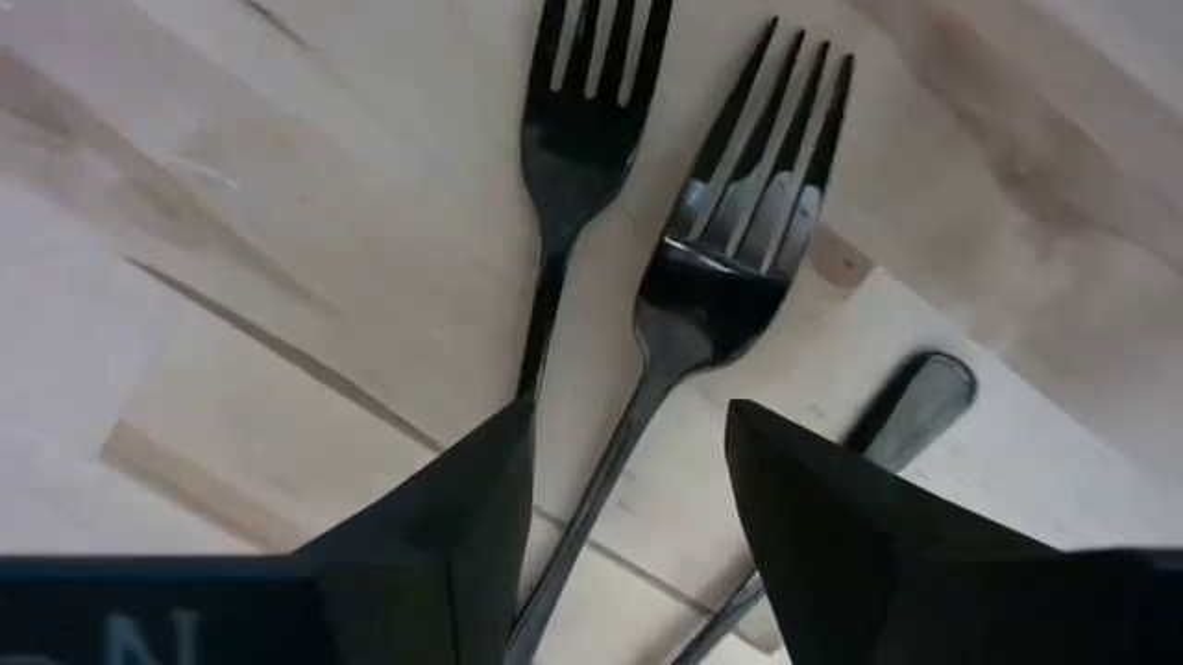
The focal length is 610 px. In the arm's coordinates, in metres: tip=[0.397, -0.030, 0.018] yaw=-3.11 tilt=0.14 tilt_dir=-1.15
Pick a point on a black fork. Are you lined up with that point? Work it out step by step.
Black fork: pixel (581, 128)
Spot straight below the gripper: (642, 392)
Gap right in the picture ≈ -0.012 m
Gap up in the picture ≈ 0.053 m
Picture right, in the arm's axes = (cos(yaw), sin(yaw)) = (cos(-3.11), sin(-3.11)) = (-1.000, -0.032)
Picture up, in the arm's axes = (-sin(yaw), cos(yaw)) = (0.032, -1.000)
Move = gap right × picture right + gap up × picture up = -0.012 × (-1.000, -0.032) + 0.053 × (0.032, -1.000) = (0.014, -0.053) m
New position = tip + move = (0.397, -0.030) + (0.014, -0.053) = (0.411, -0.083) m
Length of the move = √(0.014² + (-0.053)²) = 0.055 m
Lined up (within 0.02 m)? 0.055 ≥ 0.02, so no
